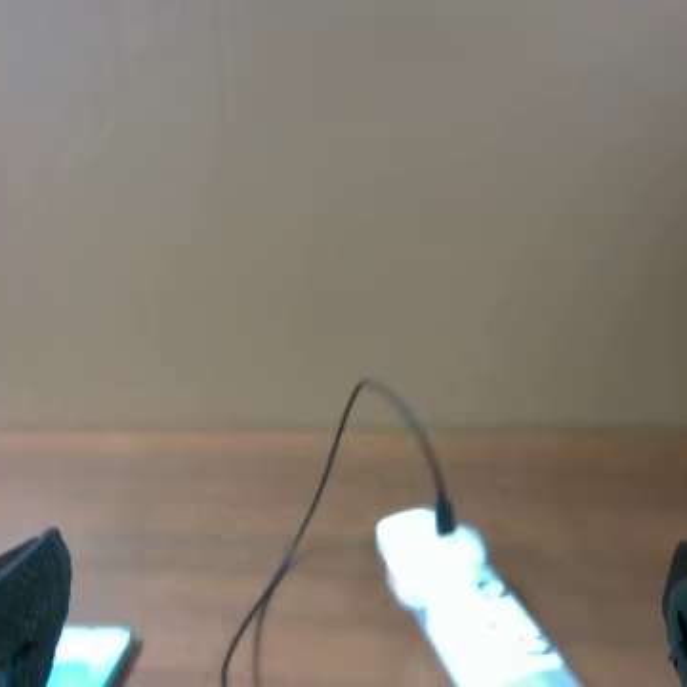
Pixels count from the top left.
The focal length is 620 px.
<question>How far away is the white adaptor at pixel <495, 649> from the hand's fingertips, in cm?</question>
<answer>36.0cm</answer>
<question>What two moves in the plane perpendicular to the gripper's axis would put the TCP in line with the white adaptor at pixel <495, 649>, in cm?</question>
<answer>8.2cm to the right; 28.0cm down</answer>
